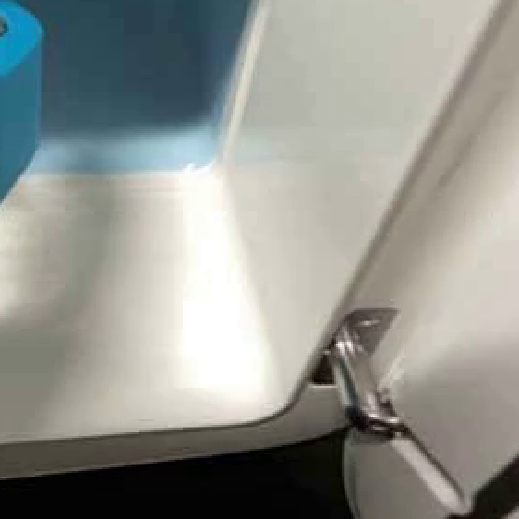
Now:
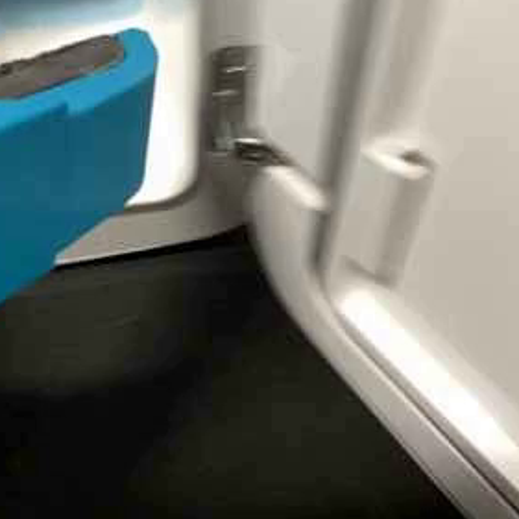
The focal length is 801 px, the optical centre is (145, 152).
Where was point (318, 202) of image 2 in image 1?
[450, 500]
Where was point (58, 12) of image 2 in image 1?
[119, 149]
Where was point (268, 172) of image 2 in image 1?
[394, 447]
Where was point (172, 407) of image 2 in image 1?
out of view
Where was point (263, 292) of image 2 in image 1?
[336, 518]
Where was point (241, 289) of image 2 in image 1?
[312, 511]
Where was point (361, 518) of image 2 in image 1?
out of view
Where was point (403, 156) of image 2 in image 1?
out of view
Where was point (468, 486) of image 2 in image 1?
out of view
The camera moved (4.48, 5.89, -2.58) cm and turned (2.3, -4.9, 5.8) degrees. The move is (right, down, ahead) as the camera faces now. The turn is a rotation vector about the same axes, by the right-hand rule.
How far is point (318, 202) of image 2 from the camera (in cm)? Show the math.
Same point in image 1: (450, 500)
Lens distortion: small
Without the rotation = (450, 500) rotated by (-2.3, 4.9, -5.8) degrees = (576, 515)
Disparity in y = 515 − 202 = 313 px
Pixels from centre = 515 − 152 = 363 px
Depth = (focal length × move down − pixels from centre × move ahead) / disparity = (801 × 5.89 − 363 × (-2.58)) / 313 = (4717.89 − (-936.54)) / 313 = 5654.43 / 313 = 18.1 cm
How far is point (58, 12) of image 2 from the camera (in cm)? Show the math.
Same point in image 1: (119, 149)
Lens distortion: small
Without the rotation = (119, 149) rotated by (-2.3, 4.9, -5.8) degrees = (189, 180)
Disparity in y = 180 − 12 = 168 px
Pixels from centre = 180 − 152 = 28 px
Depth = (focal length × move down − pixels from centre × move ahead) / disparity = (801 × 5.89 − 28 × (-2.58)) / 168 = (4717.89 − (-72.24)) / 168 = 4790.13 / 168 = 28.5 cm
